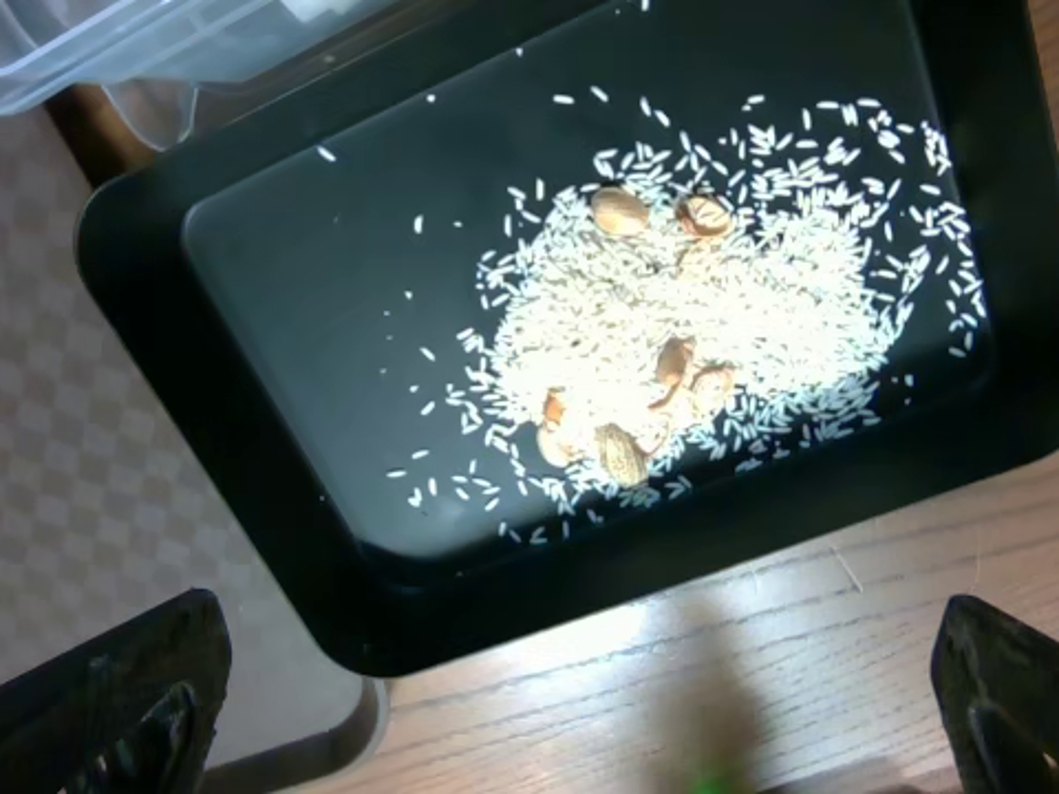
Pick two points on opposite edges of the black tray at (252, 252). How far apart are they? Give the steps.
Real size ≈ 27.0 cm
Edge pixels: (180, 425), (1050, 135)
Size in pixels = √((1050 − 180)² + (425 − 135)²) = 917 px
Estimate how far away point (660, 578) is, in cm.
24.5
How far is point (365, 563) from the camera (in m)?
0.286
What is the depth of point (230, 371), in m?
0.254
